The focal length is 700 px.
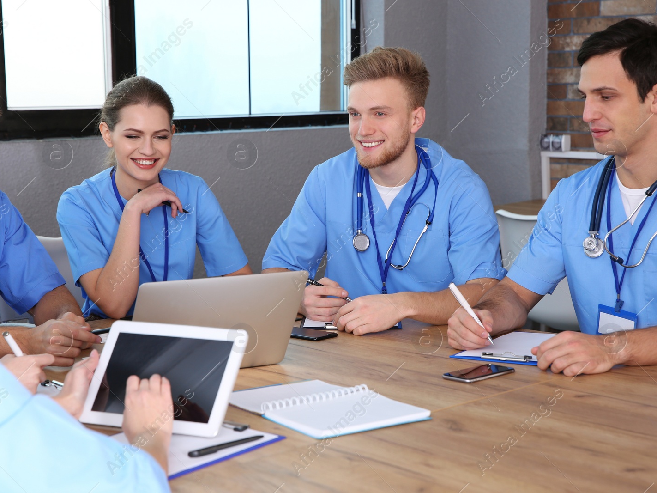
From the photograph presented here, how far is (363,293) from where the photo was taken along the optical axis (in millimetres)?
2366

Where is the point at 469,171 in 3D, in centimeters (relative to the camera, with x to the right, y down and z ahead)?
(47, -25, 232)

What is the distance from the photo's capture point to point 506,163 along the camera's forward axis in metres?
4.19

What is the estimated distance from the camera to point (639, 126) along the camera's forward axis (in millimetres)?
1828

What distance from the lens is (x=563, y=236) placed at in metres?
1.95

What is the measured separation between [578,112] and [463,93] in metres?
0.70

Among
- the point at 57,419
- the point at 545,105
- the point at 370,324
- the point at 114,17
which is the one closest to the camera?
the point at 57,419

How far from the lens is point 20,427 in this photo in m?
0.75

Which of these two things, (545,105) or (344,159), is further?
(545,105)

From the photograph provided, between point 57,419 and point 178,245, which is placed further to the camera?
point 178,245

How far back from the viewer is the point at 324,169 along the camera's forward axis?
94.5 inches

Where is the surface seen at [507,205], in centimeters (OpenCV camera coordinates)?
(95, -22, 372)

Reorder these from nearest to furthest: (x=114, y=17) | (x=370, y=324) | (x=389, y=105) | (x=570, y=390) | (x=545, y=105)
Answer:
(x=570, y=390), (x=370, y=324), (x=389, y=105), (x=114, y=17), (x=545, y=105)

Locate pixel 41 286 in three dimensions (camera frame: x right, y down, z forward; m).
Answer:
(-0.81, 0.11, 1.98)

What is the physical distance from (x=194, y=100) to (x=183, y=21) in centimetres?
37

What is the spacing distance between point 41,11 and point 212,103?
0.95m

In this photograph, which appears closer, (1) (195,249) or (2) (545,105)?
(1) (195,249)

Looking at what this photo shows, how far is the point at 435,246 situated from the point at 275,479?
136cm

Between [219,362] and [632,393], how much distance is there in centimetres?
78

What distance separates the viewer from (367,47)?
13.2 ft

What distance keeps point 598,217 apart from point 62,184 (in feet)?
6.71

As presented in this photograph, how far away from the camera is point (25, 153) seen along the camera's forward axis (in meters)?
2.74

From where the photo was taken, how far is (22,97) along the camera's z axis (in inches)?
111
